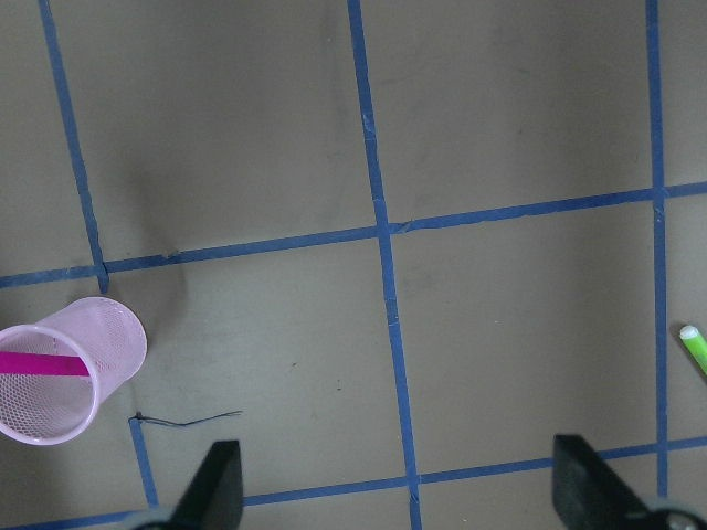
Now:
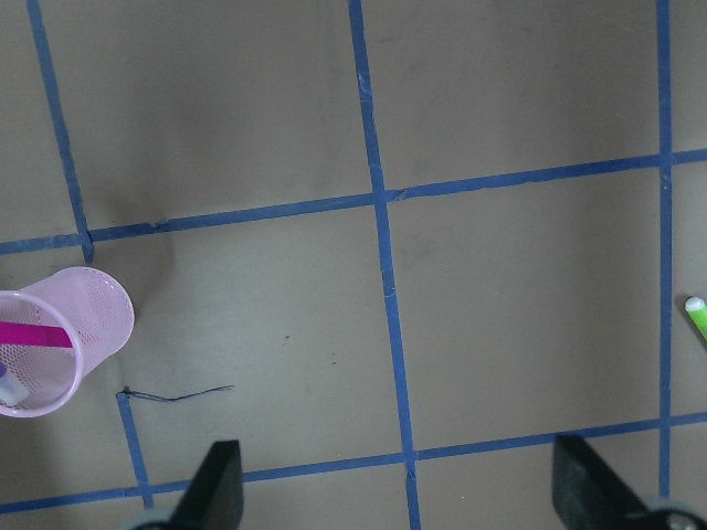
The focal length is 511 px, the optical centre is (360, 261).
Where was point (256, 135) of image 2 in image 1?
[265, 171]
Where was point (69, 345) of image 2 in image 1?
[86, 373]
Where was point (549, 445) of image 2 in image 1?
[549, 469]
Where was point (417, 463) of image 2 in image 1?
[420, 486]
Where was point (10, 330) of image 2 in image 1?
[30, 361]
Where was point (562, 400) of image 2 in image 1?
[562, 425]
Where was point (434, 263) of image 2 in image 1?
[436, 293]
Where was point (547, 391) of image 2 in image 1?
[547, 416]
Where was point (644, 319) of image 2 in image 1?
[640, 347]
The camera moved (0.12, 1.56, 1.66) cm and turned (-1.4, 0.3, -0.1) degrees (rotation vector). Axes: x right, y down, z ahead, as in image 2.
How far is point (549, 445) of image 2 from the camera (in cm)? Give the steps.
In image 1: (549, 469)
Lens distortion: small
Corrected for the turn = (549, 469) rotated by (1.4, -0.3, 0.1) degrees = (544, 455)
Shift in y = 455 - 445 = 10 px
Pixels from centre = 455 - 261 = 194 px
Depth = (focal length * move down - pixels from centre * move ahead) / shift = (511 * 1.56 - 194 * 1.66) / 10 = (797.16 - 322.04) / 10 = 475.12 / 10 = 47.5 cm
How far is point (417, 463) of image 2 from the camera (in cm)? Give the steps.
In image 1: (420, 486)
Lens distortion: small
Corrected for the turn = (420, 486) rotated by (1.4, -0.3, 0.1) degrees = (416, 471)
Shift in y = 471 - 463 = 8 px, too small to triangulate
Depth by eye ≈ 47.3 cm
